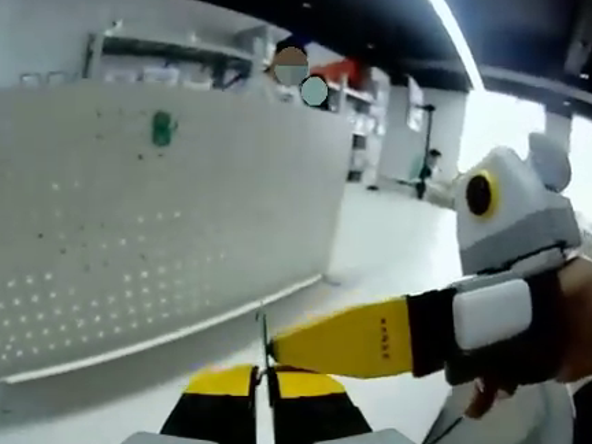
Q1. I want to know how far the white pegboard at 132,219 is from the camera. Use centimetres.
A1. 31.2 centimetres

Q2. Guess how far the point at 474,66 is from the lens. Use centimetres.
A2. 321.4 centimetres

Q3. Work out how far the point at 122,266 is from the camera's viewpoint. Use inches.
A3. 12.5 inches

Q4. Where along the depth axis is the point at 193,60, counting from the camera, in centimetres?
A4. 250.6 centimetres

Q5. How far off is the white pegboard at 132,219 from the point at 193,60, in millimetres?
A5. 2853 millimetres

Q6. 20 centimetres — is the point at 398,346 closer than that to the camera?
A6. yep

